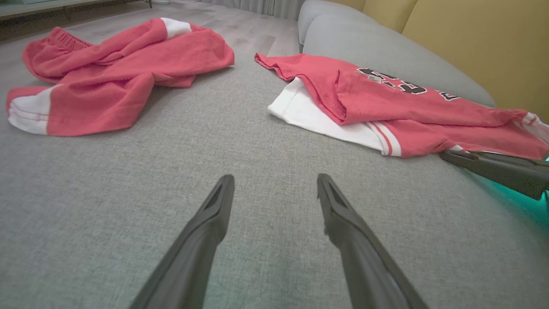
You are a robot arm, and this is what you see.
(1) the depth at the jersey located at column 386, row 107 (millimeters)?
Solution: 237 millimetres
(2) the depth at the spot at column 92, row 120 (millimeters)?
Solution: 172 millimetres
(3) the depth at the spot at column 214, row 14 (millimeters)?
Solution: 2470 millimetres
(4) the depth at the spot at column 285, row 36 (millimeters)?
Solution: 2177 millimetres
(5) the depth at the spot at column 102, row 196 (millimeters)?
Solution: 138 millimetres
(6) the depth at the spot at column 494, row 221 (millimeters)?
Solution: 165 millimetres
